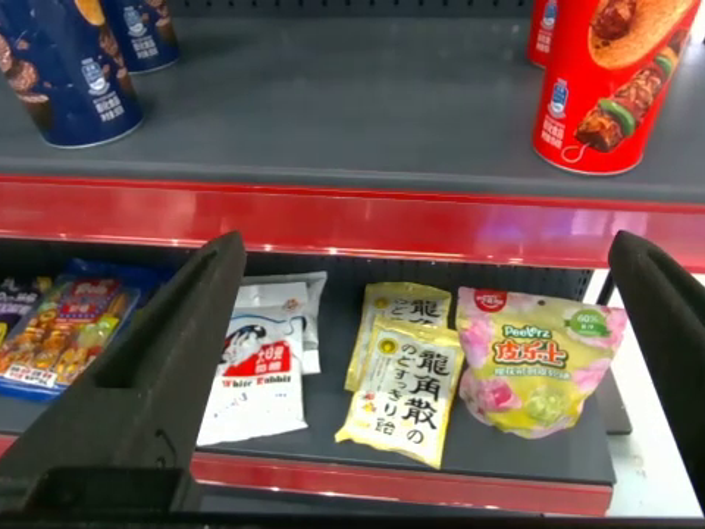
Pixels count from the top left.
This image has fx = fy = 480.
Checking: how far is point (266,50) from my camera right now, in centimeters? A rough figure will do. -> 44
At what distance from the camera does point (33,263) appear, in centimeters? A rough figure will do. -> 85
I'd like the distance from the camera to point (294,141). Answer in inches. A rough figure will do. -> 12
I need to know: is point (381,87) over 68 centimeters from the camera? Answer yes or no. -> No.
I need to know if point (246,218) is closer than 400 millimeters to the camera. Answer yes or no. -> Yes.
